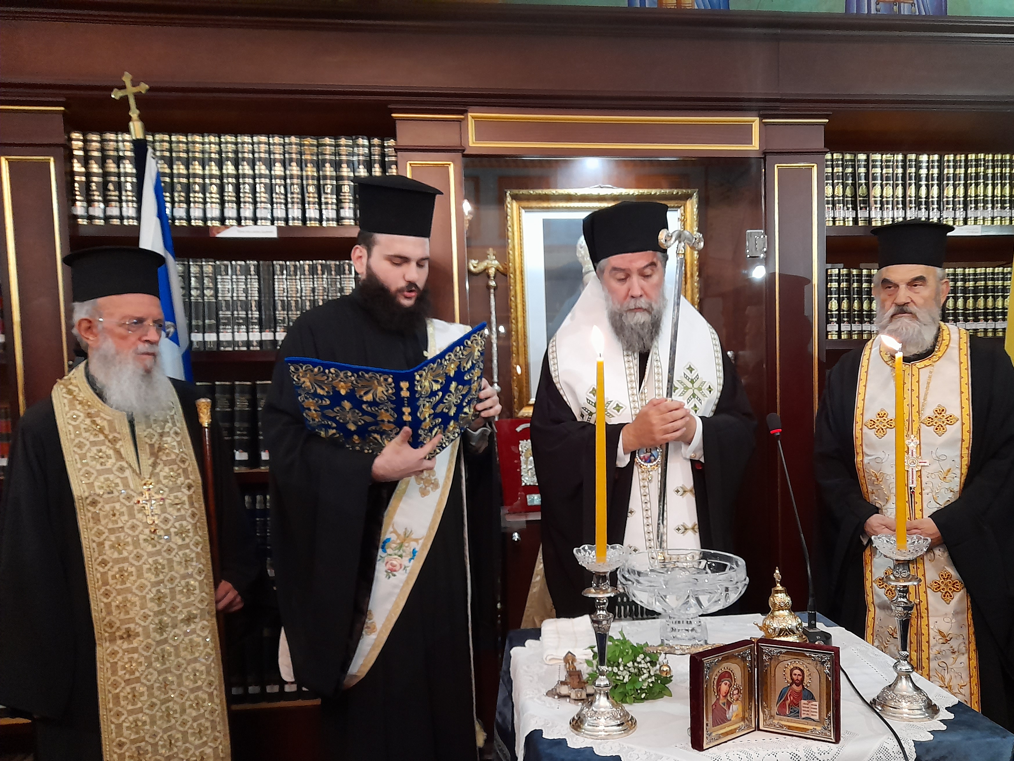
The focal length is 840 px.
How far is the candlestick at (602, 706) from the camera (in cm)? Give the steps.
Edges: (606, 545), (606, 738)
Physical size ≈ 31.5 cm
Size in pixels = 738 - 545 = 193 px
Depth = focal length * physical size / size in pixels = 840 * 31.5 / 193 = 137.1 cm
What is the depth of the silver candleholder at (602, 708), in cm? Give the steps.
Edges: (595, 545), (601, 739)
Physical size ≈ 31.7 cm
Size in pixels = sqrt((601 - 595)^2 + (739 - 545)^2) = 194 px
Depth = focal length * physical size / size in pixels = 840 * 31.7 / 194 = 137.3 cm
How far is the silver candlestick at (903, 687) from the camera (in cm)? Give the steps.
Edges: (908, 535), (906, 721)
Physical size ≈ 31.3 cm
Size in pixels = sqrt((908 - 906)^2 + (721 - 535)^2) = 186 px
Depth = focal length * physical size / size in pixels = 840 * 31.3 / 186 = 141.4 cm
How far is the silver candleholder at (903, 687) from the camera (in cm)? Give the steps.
Edges: (907, 536), (906, 721)
Physical size ≈ 31.2 cm
Size in pixels = sqrt((907 - 906)^2 + (721 - 536)^2) = 185 px
Depth = focal length * physical size / size in pixels = 840 * 31.2 / 185 = 141.7 cm
